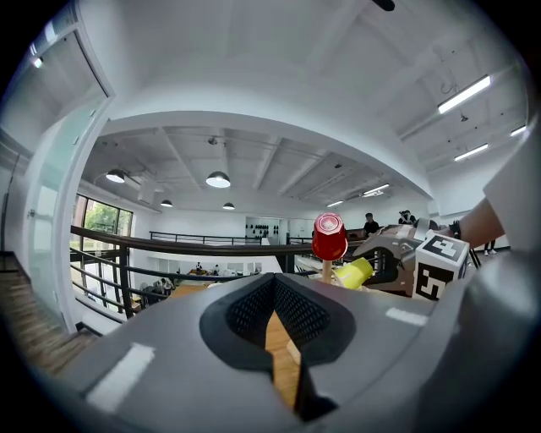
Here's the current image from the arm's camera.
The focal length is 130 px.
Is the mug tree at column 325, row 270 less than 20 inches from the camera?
yes
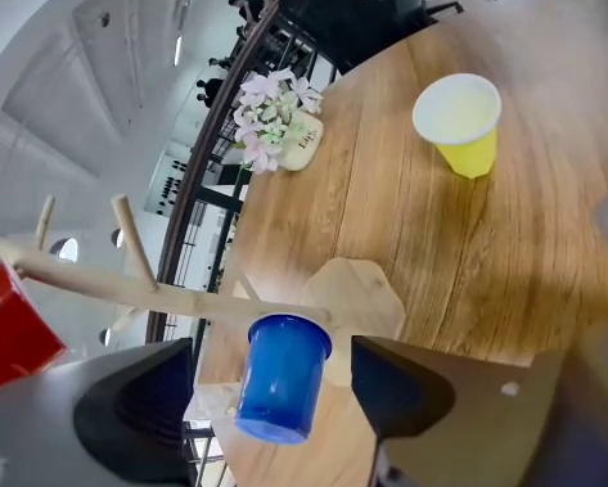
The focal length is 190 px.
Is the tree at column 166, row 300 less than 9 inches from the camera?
yes
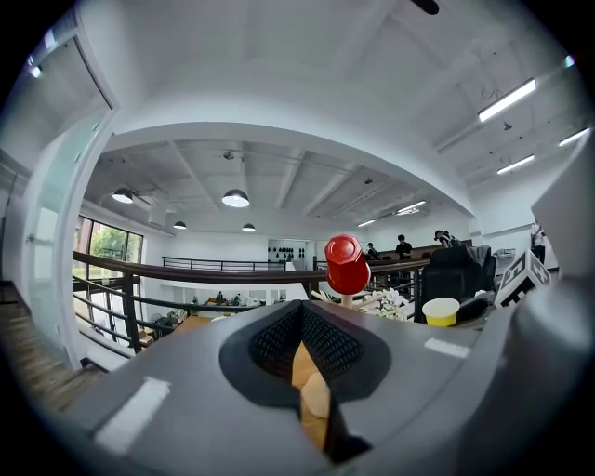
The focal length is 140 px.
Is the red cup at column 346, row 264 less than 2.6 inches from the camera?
no
